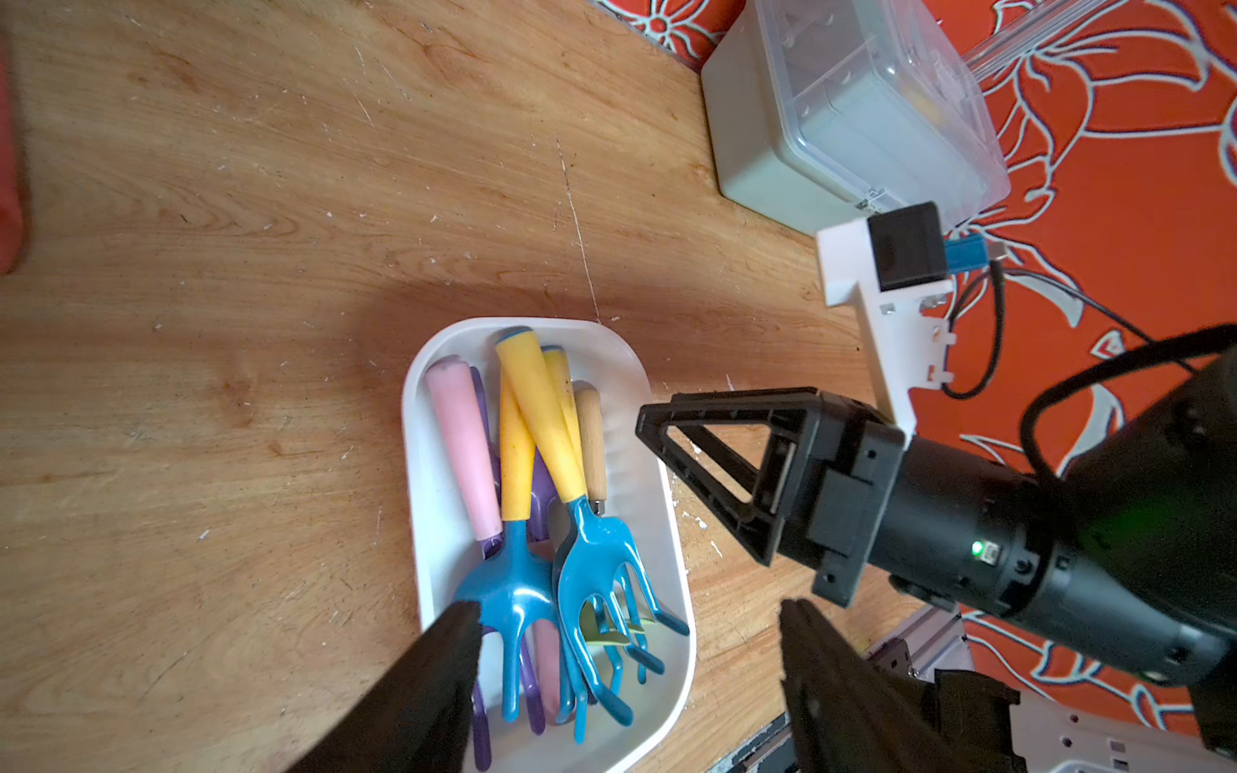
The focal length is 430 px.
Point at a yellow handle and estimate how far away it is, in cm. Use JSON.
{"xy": [526, 372], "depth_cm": 27.5}
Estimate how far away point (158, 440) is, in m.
0.208
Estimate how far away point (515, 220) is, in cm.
35.9
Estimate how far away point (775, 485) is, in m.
0.190
